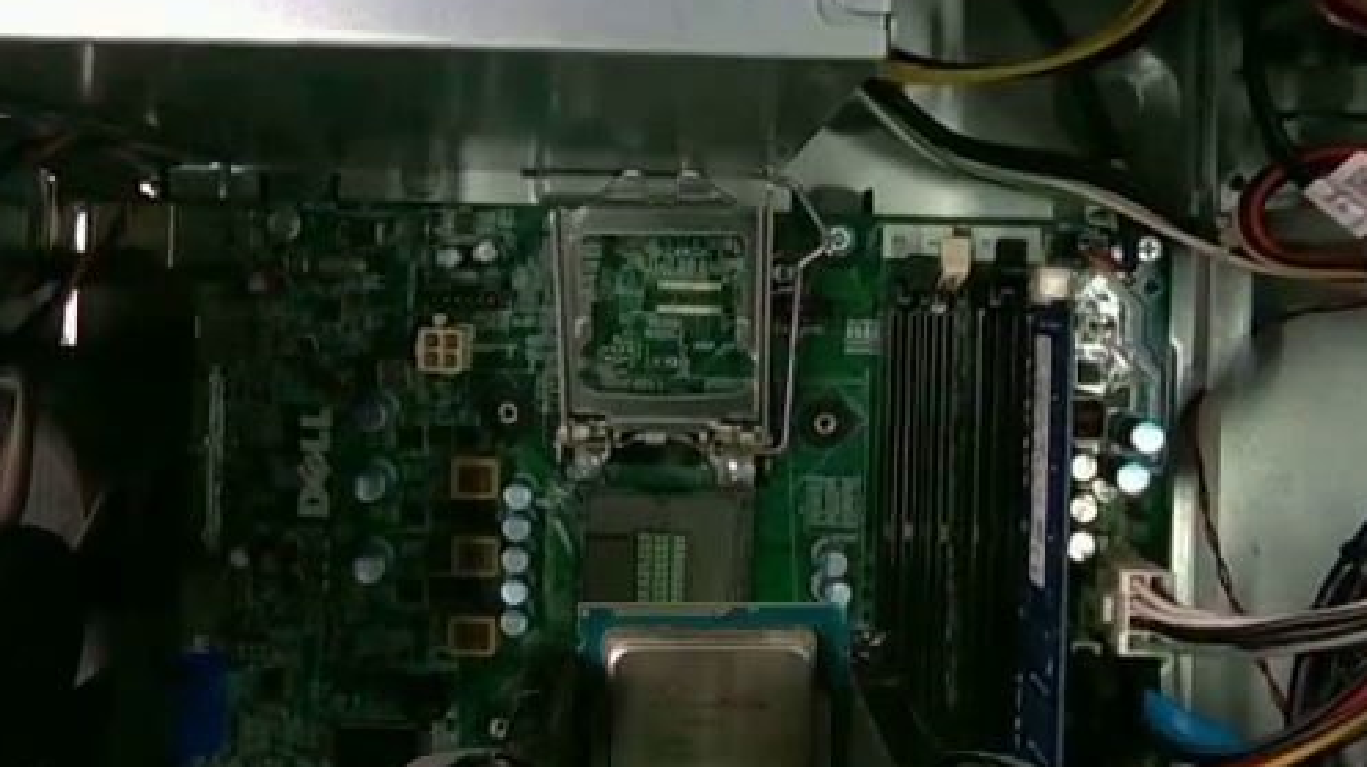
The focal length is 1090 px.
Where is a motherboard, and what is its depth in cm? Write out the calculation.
Pixel: (543, 463)
Opposite edges: (199, 523), (1089, 558)
Apparent size = √((1089 - 199)² + (558 - 523)²) = 891 px
Physical size ≈ 20.8 cm
Depth = focal length × physical size / apparent size = 1090 × 20.8 / 891 = 25.4 cm
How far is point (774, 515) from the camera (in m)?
0.26
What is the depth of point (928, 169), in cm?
26.4
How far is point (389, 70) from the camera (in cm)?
13.4
